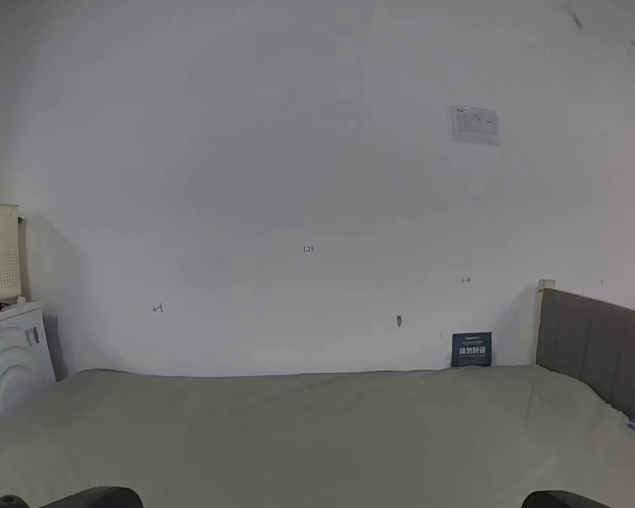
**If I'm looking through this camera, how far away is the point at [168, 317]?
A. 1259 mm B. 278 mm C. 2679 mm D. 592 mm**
A. 1259 mm

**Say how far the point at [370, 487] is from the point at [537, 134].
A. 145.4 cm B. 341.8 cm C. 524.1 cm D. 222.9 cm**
A. 145.4 cm

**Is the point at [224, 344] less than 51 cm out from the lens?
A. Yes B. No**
B. No

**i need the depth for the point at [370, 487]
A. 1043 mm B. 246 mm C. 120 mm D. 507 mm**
D. 507 mm

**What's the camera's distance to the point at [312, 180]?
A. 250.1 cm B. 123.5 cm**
B. 123.5 cm

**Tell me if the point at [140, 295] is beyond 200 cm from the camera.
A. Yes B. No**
B. No

